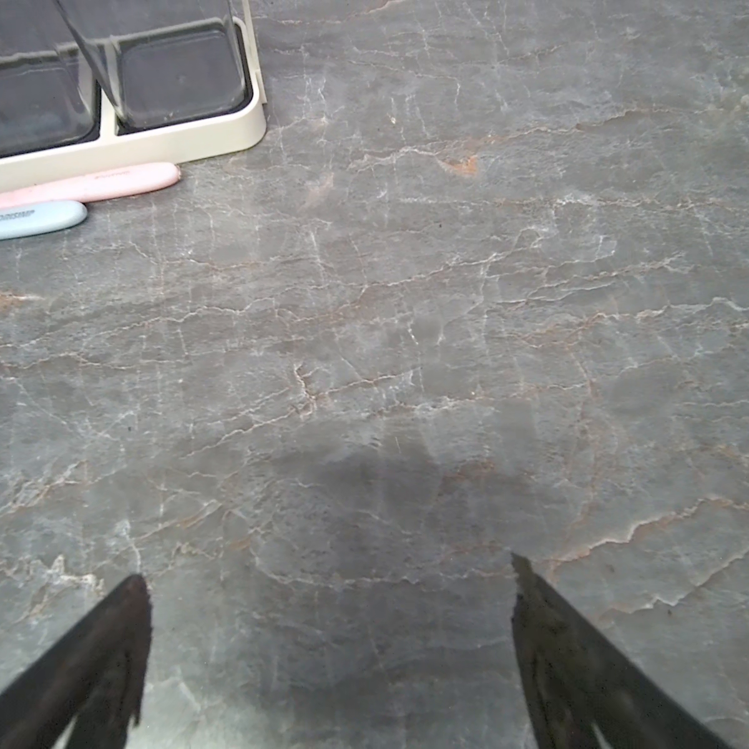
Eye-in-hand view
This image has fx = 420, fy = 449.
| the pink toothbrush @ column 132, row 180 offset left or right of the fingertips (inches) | 4.0 to the left |
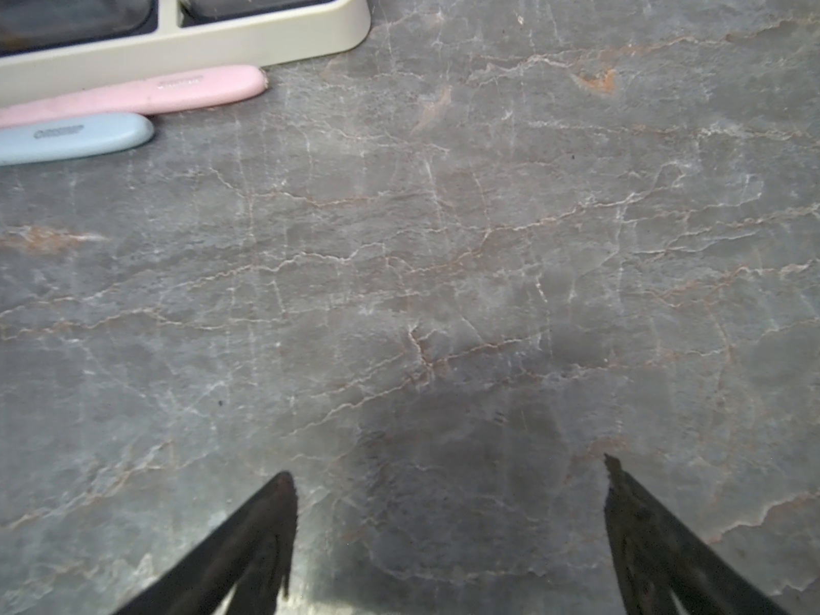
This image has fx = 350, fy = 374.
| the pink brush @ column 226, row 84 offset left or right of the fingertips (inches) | 3.8 to the left |
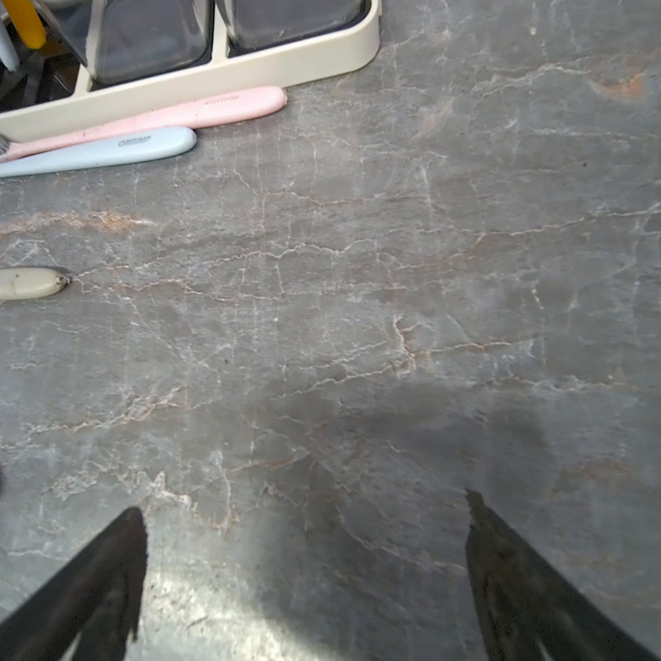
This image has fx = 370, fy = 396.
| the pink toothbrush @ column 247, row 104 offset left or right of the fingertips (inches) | 1.2 to the left |
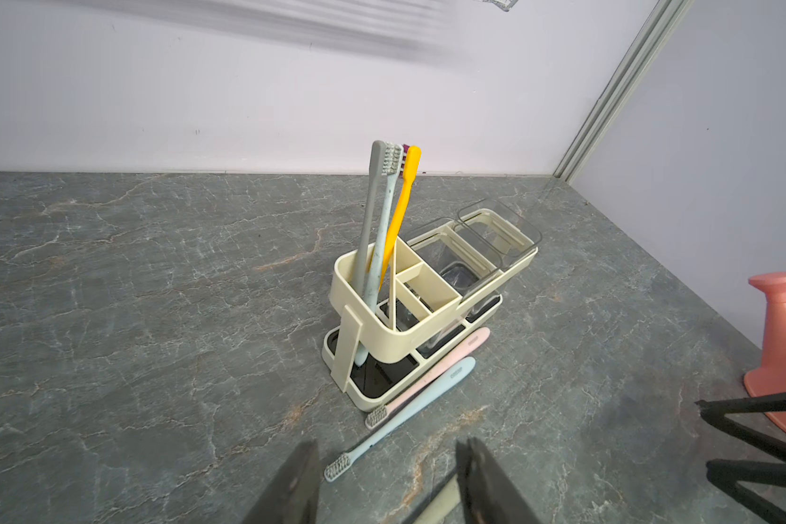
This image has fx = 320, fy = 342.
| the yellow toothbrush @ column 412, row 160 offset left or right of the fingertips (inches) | 0.9 to the right |
